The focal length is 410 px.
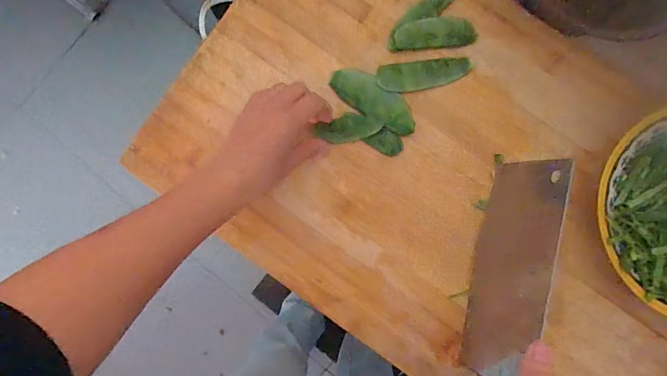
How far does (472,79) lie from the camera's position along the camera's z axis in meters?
0.403

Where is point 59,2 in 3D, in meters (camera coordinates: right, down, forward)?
(-0.791, -0.534, 1.167)

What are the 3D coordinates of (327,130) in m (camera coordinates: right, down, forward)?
(-0.006, -0.057, 0.399)

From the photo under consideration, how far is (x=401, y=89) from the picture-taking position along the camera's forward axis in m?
0.397

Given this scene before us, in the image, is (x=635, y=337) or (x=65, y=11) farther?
(x=65, y=11)

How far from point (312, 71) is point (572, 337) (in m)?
0.360

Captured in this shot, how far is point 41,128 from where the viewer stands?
4.171 ft

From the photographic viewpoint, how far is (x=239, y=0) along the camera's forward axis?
0.412 metres

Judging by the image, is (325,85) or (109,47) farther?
(109,47)

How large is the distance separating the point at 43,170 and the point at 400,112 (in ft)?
4.324

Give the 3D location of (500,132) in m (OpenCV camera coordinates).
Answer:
(0.166, -0.055, 0.402)

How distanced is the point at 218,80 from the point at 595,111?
1.209 ft

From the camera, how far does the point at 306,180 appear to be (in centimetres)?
40.1

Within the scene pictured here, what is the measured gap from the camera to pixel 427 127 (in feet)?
1.319

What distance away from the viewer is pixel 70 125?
1306mm

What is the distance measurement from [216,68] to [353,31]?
5.62 inches

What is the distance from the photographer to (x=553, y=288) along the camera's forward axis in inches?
15.24

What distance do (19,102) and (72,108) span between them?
0.138 meters

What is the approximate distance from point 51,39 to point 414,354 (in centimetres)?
138.8

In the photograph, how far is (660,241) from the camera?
1.126ft

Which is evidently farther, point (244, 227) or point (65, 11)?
point (65, 11)
